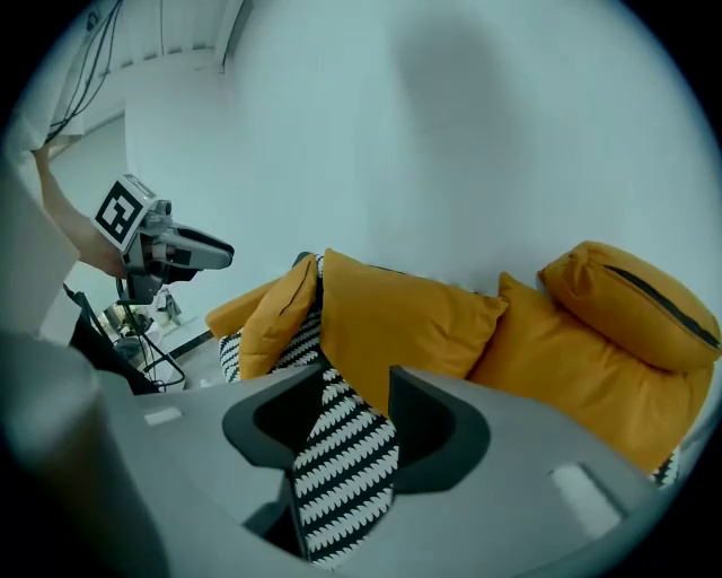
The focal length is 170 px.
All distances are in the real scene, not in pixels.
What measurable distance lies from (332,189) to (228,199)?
1.296 metres

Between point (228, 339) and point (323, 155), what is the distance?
3.213 feet

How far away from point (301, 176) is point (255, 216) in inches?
35.53

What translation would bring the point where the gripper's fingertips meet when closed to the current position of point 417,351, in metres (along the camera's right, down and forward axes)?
(0.105, 0.057, 0.161)

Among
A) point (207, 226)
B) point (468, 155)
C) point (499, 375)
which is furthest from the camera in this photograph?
point (207, 226)

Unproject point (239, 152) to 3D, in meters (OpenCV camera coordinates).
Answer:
(-1.074, -1.192, 1.110)

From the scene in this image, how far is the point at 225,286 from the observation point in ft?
4.469

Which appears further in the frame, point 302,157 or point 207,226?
point 207,226

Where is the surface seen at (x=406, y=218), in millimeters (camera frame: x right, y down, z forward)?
(125, -180, 429)

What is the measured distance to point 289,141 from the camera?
2.084ft

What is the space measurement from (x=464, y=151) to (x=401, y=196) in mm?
188

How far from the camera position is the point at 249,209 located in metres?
1.290

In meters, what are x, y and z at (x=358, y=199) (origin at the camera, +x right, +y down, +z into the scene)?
(-0.005, -0.281, 0.520)

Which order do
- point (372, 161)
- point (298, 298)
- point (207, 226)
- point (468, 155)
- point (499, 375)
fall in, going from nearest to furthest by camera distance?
point (499, 375) < point (468, 155) < point (372, 161) < point (298, 298) < point (207, 226)

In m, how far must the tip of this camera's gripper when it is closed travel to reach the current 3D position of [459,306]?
0.225

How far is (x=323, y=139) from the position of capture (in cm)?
49.6

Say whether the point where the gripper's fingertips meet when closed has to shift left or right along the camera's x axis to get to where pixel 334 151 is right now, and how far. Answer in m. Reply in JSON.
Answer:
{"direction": "left", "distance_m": 0.078}

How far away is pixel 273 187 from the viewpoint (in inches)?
37.65

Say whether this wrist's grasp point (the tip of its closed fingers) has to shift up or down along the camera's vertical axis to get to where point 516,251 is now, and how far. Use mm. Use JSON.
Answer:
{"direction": "up", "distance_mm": 123}

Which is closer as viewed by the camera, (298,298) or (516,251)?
(516,251)

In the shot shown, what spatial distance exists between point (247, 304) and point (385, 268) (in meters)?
0.774

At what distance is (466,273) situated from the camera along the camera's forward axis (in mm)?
373

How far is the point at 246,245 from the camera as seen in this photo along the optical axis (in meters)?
1.395

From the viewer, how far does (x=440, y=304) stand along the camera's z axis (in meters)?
0.263

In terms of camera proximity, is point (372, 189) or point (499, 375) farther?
point (372, 189)

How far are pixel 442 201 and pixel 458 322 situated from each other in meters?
0.267

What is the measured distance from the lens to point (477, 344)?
0.762 feet
